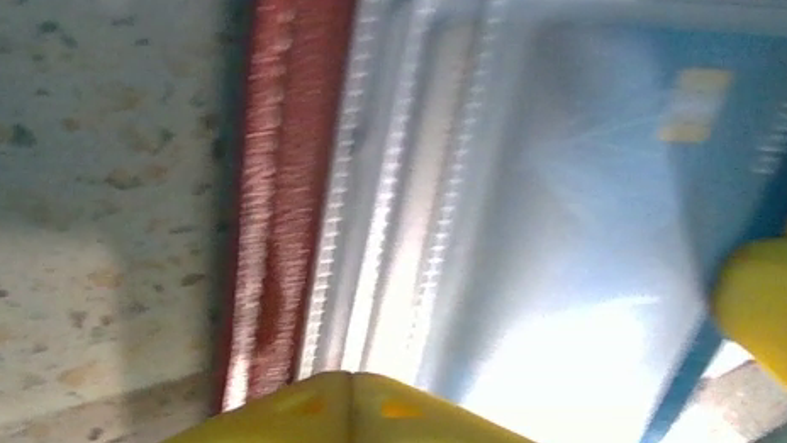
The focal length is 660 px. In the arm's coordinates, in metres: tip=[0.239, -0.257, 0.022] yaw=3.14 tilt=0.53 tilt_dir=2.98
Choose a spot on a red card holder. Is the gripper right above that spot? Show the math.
Red card holder: at (282, 151)
Spot straight below the gripper: (309, 350)
Gap right in the image ≈ -0.004 m
Gap up in the image ≈ 0.039 m
Image right, in the arm's axes = (cos(yaw), sin(yaw)) = (cos(3.14), sin(3.14)) = (-1.000, 0.002)
Image up, in the arm's axes = (-sin(yaw), cos(yaw)) = (-0.002, -1.000)
Move = gap right × image right + gap up × image up = -0.004 × (-1.000, 0.002) + 0.039 × (-0.002, -1.000) = (0.004, -0.039) m
Goal = tip + move = (0.239, -0.257) + (0.004, -0.039) = (0.243, -0.296) m
Distance to move = √(0.004² + (-0.039)²) = 0.039 m
Lined up (within 0.02 m)? 0.039 ≥ 0.02, so no
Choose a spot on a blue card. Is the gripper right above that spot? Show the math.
Blue card: at (680, 187)
Spot straight below the gripper: (309, 350)
Gap right in the image ≈ 0.061 m
Gap up in the image ≈ 0.018 m
Image right, in the arm's axes = (cos(yaw), sin(yaw)) = (cos(3.14), sin(3.14)) = (-1.000, 0.002)
Image up, in the arm's axes = (-sin(yaw), cos(yaw)) = (-0.002, -1.000)
Move = gap right × image right + gap up × image up = 0.061 × (-1.000, 0.002) + 0.018 × (-0.002, -1.000) = (-0.061, -0.018) m
Goal = tip + move = (0.239, -0.257) + (-0.061, -0.018) = (0.178, -0.275) m
Distance to move = √((-0.061)² + (-0.018)²) = 0.064 m
Lined up (within 0.02 m)? 0.064 ≥ 0.02, so no
